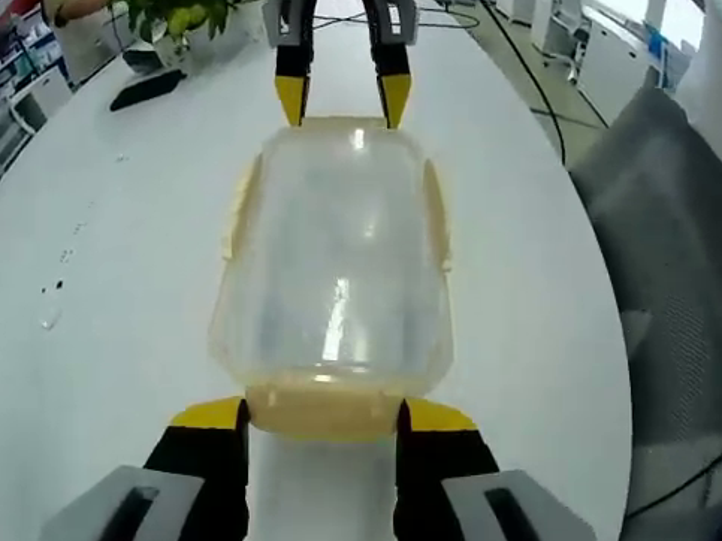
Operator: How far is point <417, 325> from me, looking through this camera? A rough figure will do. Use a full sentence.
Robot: The z-distance from the camera to point <417, 325> is 8 in.
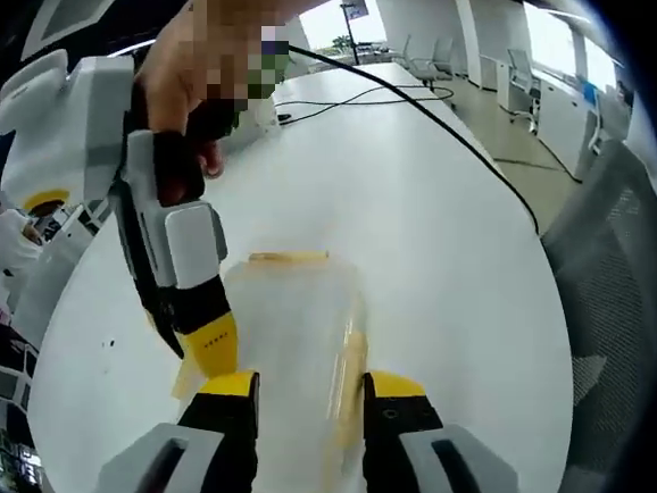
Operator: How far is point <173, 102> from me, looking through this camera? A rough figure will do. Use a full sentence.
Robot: The z-distance from the camera to point <173, 102> is 3 in.
